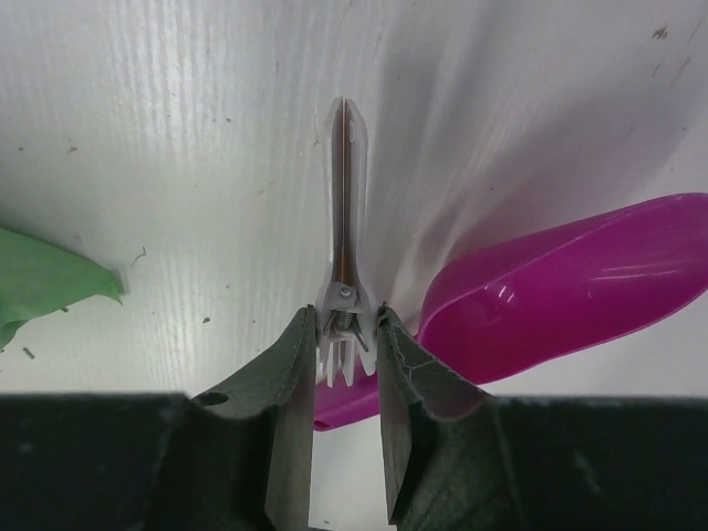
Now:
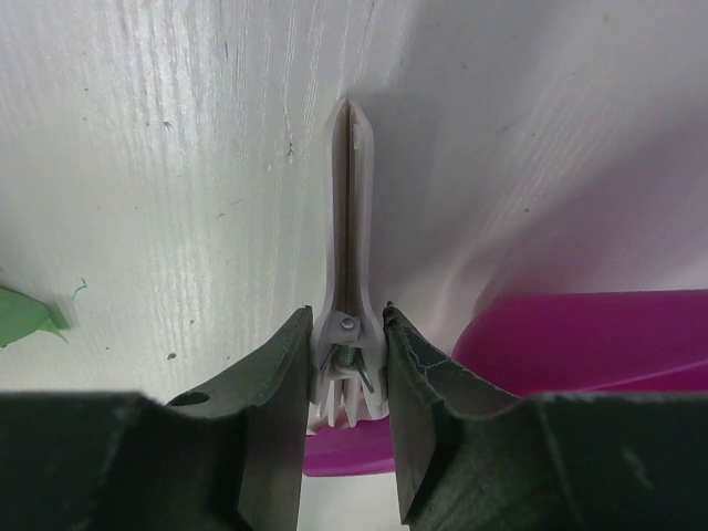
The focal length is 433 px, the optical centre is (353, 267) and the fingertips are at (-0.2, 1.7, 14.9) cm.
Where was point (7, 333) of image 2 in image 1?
[69, 297]
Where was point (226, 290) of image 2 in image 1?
[258, 258]
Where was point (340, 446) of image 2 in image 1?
[339, 403]
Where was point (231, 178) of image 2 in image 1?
[272, 162]
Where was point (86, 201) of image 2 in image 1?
[158, 182]
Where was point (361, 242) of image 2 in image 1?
[356, 221]
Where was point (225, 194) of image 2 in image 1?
[265, 175]
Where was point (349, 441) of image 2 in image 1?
[346, 396]
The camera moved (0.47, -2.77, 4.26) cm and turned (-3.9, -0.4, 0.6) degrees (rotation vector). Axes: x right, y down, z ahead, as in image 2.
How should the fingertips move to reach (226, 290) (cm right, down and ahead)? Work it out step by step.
Match in image 1: (258, 258)
Lens distortion: small
Corrected for the turn = (258, 258) rotated by (3.9, 0.4, -0.6) degrees = (261, 229)
Parallax in y = 229 - 290 = -61 px
Pixels from centre = 229 - 267 = -38 px
Depth = (focal length × move down - pixels from centre × move ahead) / parallax = (433 × (-2.77) - (-38) × 4.26) / (-61) = (-1199.41 - (-161.88)) / (-61) = -1037.53 / (-61) = 17.0 cm
Right of the camera = (x - centre x) × depth / focal length = (226 - 353) × 17.0 / 433 = -5.0 cm
Down from the camera = (y - centre y) × depth / focal length = (290 - 267) × 17.0 / 433 = 0.9 cm
From the fingertips = (right, down, depth) - fingertips = (-5.0, 0.9, 17.0) - (-0.2, 1.7, 14.9) = (-4.8, -0.8, 2.1) cm
Would the fingertips close on that exact spot? no
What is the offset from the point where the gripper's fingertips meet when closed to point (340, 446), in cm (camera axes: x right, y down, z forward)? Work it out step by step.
Match in image 1: (339, 403)
Lens distortion: small
Corrected for the turn = (339, 403) rotated by (3.9, 0.4, -0.6) degrees = (344, 371)
Parallax in y = 371 - 446 = -75 px
Pixels from centre = 371 - 267 = 104 px
Depth = (focal length × move down - pixels from centre × move ahead) / parallax = (433 × (-2.77) - 104 × 4.26) / (-75) = (-1199.41 - 443.04) / (-75) = -1642.45 / (-75) = 21.9 cm
Right of the camera = (x - centre x) × depth / focal length = (340 - 353) × 21.9 / 433 = -0.7 cm
Down from the camera = (y - centre y) × depth / focal length = (446 - 267) × 21.9 / 433 = 9.1 cm
From the fingertips = (right, down, depth) - fingertips = (-0.7, 9.1, 21.9) - (-0.2, 1.7, 14.9) = (-0.5, 7.4, 7.0) cm
Would the fingertips close on that exact spot? no
